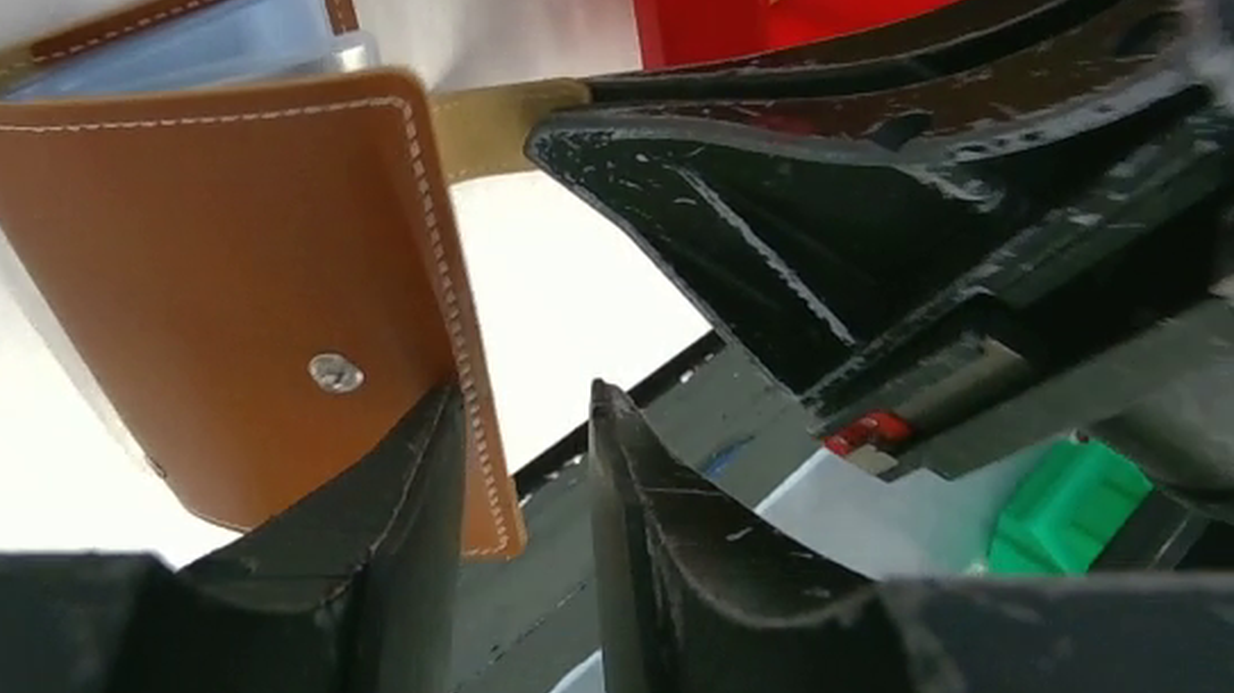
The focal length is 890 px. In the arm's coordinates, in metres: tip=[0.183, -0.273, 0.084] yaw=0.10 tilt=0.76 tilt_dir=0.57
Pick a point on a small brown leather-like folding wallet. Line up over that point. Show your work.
Small brown leather-like folding wallet: at (242, 246)
Where the gripper would land: (513, 398)
Offset right in the image ≈ -0.033 m
Offset up in the image ≈ 0.031 m
Image right, in the arm's axes = (cos(yaw), sin(yaw)) = (cos(0.10), sin(0.10)) = (0.995, 0.100)
Image up, in the arm's axes = (-sin(yaw), cos(yaw)) = (-0.100, 0.995)
Move = offset right × image right + offset up × image up = -0.033 × (0.995, 0.100) + 0.031 × (-0.100, 0.995) = (-0.036, 0.028) m
Goal = tip + move = (0.183, -0.273) + (-0.036, 0.028) = (0.147, -0.245) m
Length of the move = √((-0.036)² + 0.028²) = 0.046 m
Lined up before the move (within 0.02 m)? 0.046 ≥ 0.02, so no
